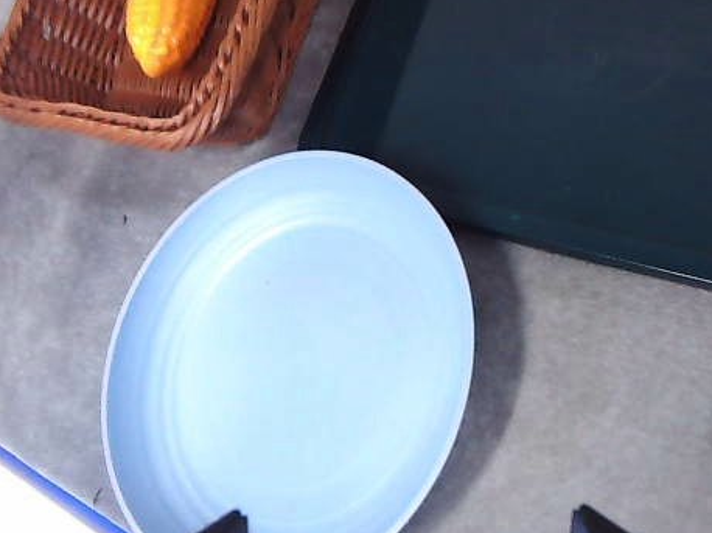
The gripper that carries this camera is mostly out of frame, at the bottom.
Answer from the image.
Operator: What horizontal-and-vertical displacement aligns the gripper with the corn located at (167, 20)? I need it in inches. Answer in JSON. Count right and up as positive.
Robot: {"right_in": -5.0, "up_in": 4.1}
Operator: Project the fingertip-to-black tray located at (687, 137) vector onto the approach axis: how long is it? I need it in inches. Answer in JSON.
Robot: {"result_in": 7.0}
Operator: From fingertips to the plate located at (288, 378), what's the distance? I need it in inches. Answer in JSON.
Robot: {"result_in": 8.6}
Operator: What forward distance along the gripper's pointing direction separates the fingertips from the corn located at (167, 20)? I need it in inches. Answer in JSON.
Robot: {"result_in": 11.9}
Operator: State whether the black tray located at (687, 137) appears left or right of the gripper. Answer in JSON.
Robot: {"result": "right"}
